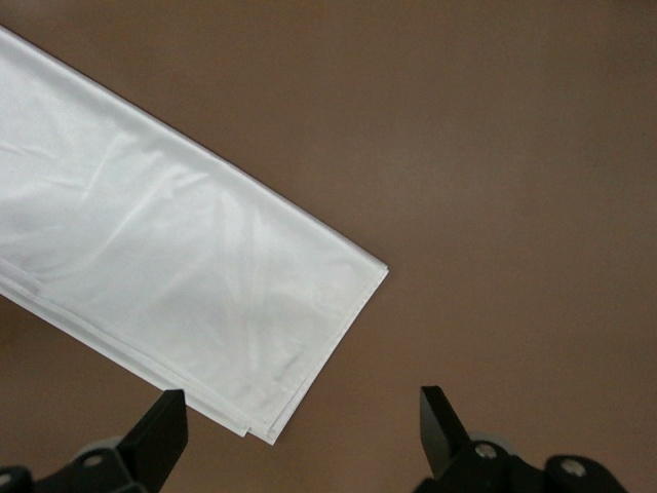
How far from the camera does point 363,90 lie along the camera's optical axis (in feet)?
1.91

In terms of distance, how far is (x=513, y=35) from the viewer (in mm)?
570

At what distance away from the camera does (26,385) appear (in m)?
0.63

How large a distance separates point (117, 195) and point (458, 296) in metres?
0.54

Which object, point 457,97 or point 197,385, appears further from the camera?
point 197,385

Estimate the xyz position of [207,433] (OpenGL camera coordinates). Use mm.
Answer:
(-197, -298, -633)

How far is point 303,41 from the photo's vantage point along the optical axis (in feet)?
1.90

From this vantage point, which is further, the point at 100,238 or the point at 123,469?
the point at 100,238

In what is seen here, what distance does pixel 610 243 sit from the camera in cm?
59.2

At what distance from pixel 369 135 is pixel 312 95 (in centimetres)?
10.2

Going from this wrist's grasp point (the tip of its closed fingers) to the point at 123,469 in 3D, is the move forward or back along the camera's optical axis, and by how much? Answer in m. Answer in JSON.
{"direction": "back", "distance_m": 0.063}

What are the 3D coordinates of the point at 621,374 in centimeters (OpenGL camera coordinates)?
(45.0, -19.5, -60.9)

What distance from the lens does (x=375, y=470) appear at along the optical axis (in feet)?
2.08

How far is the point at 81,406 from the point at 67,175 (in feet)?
1.20

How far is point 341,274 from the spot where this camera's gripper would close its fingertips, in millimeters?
440

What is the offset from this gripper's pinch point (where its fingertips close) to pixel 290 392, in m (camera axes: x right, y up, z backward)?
(-0.054, -0.167, -0.459)

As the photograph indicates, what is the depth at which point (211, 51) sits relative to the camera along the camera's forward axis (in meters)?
0.58

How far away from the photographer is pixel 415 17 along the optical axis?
572 mm

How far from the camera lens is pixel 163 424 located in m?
0.13

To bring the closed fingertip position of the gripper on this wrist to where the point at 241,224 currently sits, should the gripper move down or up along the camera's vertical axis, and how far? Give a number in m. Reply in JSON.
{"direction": "up", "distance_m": 0.096}

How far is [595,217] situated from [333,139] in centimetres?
41.0

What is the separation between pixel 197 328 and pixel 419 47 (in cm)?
53.6

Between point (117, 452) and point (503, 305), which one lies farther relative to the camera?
point (503, 305)

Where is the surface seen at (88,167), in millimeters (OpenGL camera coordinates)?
(-367, 122, -598)

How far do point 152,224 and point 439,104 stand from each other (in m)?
0.47
